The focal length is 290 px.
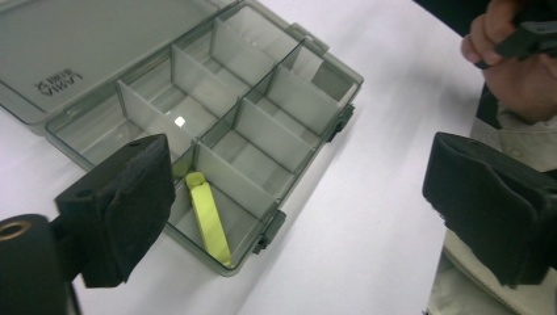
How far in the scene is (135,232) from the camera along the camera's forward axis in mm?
71

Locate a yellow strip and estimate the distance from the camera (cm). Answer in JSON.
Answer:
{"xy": [209, 219], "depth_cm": 18.5}

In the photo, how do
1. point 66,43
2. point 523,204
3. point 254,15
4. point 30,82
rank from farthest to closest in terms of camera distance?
point 254,15
point 66,43
point 30,82
point 523,204

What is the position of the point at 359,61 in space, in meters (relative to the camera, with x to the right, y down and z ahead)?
(0.095, -0.115, 0.337)

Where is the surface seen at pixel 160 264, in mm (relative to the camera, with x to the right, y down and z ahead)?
(-73, 66, 176)

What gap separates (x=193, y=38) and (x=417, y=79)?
27.5 centimetres

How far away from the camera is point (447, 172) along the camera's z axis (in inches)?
3.24

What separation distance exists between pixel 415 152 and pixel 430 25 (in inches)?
10.32

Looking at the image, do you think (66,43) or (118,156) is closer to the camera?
(118,156)

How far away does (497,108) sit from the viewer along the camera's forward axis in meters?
0.371

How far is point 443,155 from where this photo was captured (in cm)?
8.4

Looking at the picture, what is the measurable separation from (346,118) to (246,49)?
0.332ft

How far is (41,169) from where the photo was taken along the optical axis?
0.590 feet

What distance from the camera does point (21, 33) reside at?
211 mm

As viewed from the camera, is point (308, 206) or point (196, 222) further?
point (308, 206)

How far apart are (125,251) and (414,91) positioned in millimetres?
357

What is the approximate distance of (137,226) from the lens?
0.071 m

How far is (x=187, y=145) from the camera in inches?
7.37
